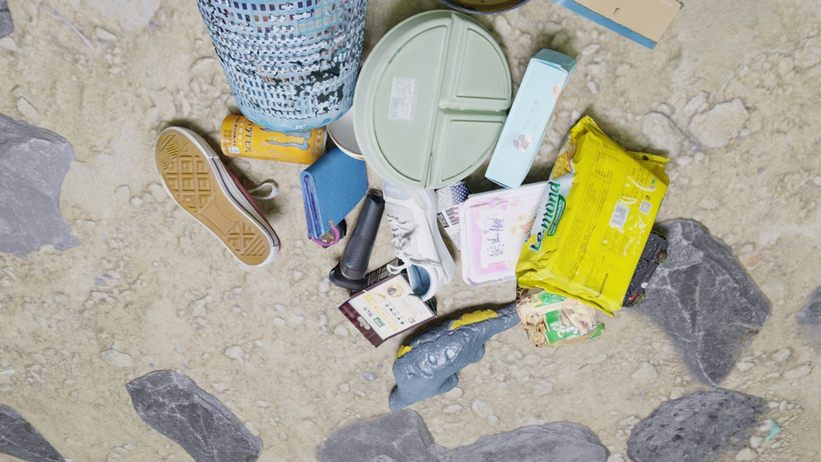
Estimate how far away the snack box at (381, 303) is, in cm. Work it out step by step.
Endpoints: (367, 273), (417, 327)
True span ~ 12.2 cm
Span in the image = sqrt((417 - 367)**2 + (327 - 273)**2) = 74 px
Focal length ~ 590 px
Depth = focal length * true span / span in the image = 590 * 12.2 / 74 = 97.3 cm
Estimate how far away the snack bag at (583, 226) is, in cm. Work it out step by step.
Endpoints: (590, 117), (537, 288)
True span ~ 24.4 cm
Span in the image = sqrt((590 - 537)**2 + (288 - 117)**2) = 179 px
Depth = focal length * true span / span in the image = 590 * 24.4 / 179 = 80.4 cm
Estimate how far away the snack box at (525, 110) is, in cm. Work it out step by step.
Endpoints: (558, 51), (499, 185)
True span ~ 19.2 cm
Span in the image = sqrt((558 - 499)**2 + (185 - 51)**2) = 146 px
Depth = focal length * true span / span in the image = 590 * 19.2 / 146 = 77.6 cm
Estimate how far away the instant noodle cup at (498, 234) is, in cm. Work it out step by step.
Endpoints: (503, 188), (502, 282)
True span ~ 13.5 cm
Span in the image = sqrt((503 - 502)**2 + (282 - 188)**2) = 94 px
Depth = focal length * true span / span in the image = 590 * 13.5 / 94 = 84.7 cm
